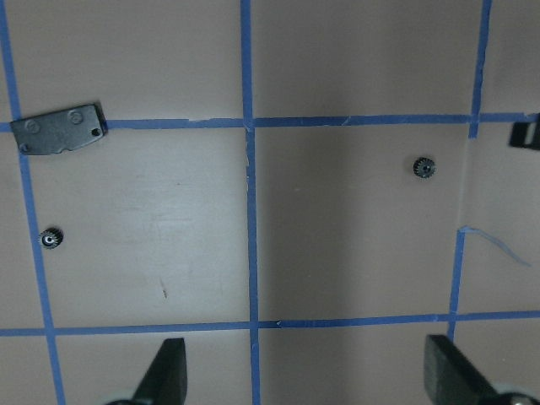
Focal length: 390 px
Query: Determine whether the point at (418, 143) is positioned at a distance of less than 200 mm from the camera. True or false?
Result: false
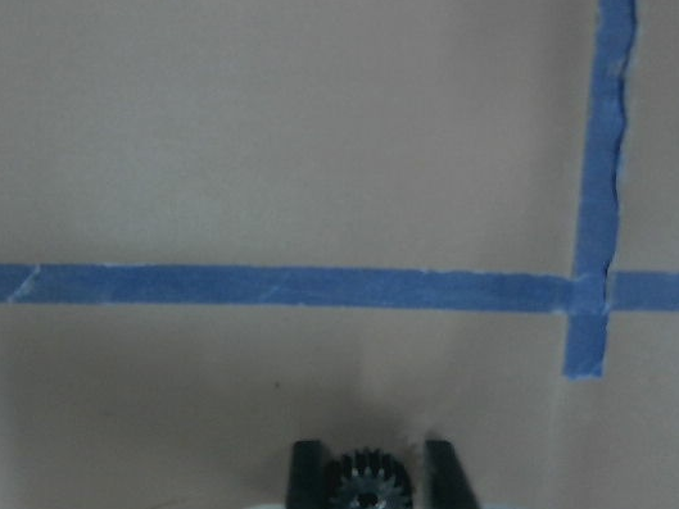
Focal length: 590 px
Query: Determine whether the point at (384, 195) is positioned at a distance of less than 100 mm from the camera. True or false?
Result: false
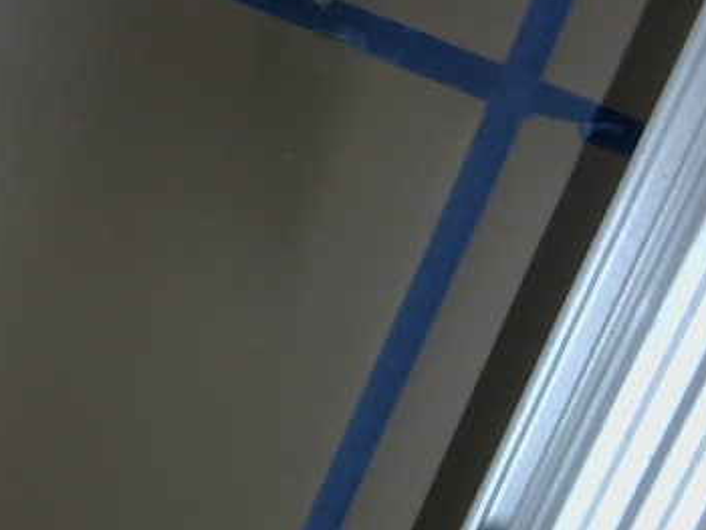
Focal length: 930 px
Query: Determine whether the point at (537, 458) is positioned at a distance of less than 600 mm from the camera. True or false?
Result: true
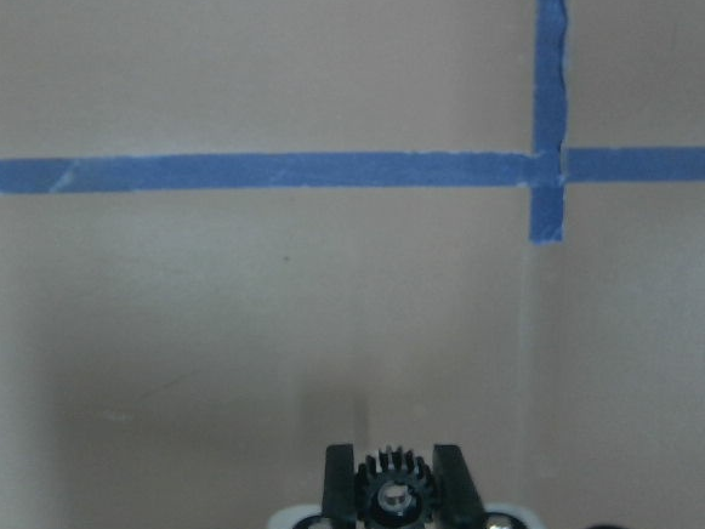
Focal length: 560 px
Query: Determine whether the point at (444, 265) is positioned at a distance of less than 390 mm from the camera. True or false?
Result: true
